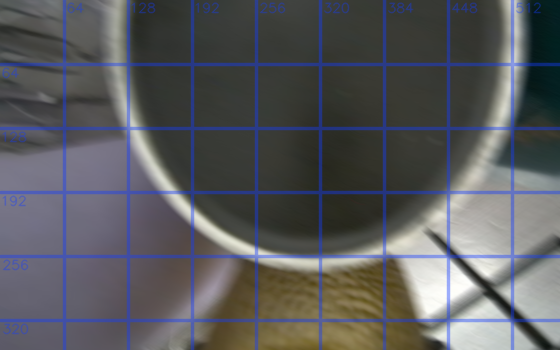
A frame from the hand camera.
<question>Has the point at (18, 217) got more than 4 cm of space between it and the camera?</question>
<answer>yes</answer>
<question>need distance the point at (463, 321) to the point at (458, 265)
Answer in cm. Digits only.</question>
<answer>3.6</answer>
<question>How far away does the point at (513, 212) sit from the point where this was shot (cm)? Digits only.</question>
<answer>16.5</answer>
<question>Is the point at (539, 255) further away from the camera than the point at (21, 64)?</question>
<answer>yes</answer>
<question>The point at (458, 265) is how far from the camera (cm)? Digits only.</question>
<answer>17.4</answer>
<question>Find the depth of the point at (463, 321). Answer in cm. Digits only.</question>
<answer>17.7</answer>
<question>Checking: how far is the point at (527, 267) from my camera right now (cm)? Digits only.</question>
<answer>16.7</answer>
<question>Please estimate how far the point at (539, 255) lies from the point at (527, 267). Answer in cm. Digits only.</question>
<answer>0.9</answer>
